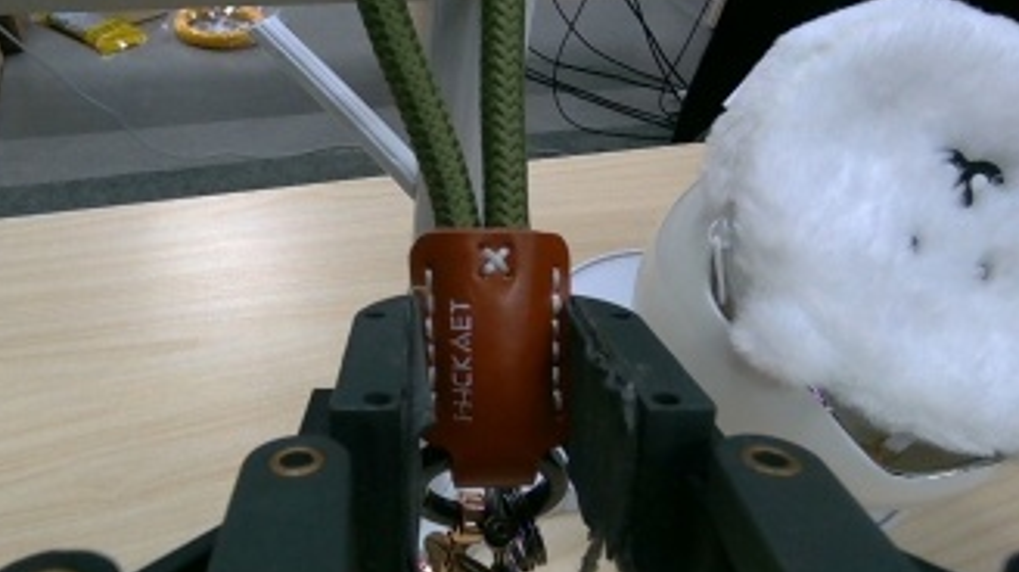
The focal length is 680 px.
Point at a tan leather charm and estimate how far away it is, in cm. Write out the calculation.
Position in the image: (489, 275)
Edge pixels: (489, 231), (489, 483)
Apparent span = 483 - 231 = 252 px
Actual span ~ 3.5 cm
Depth = focal length * actual span / apparent span = 680 * 3.5 / 252 = 9.4 cm
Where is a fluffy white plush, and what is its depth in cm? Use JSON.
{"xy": [914, 256], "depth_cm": 19.6}
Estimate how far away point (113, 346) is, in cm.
29.2
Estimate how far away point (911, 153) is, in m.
0.198
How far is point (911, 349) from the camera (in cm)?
19.0
